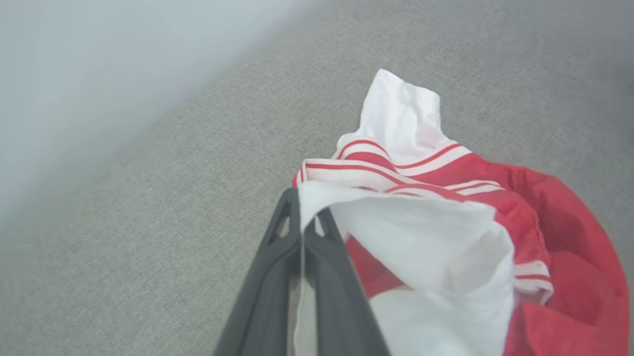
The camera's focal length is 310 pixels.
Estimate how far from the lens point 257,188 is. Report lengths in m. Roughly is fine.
~0.28 meters

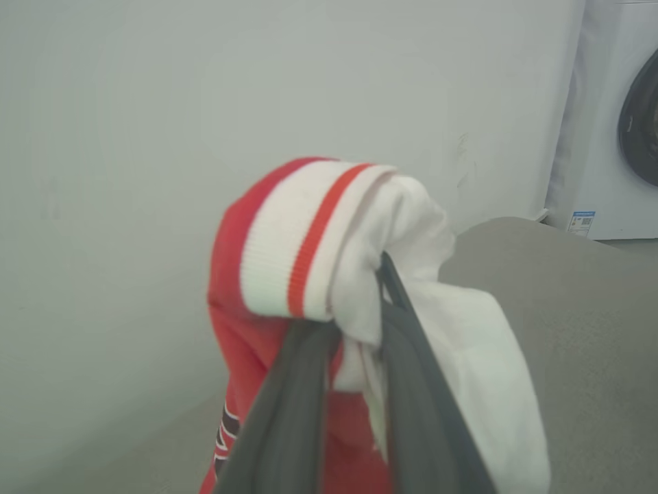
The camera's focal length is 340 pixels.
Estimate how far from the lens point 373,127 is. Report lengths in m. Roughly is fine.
~0.56 meters

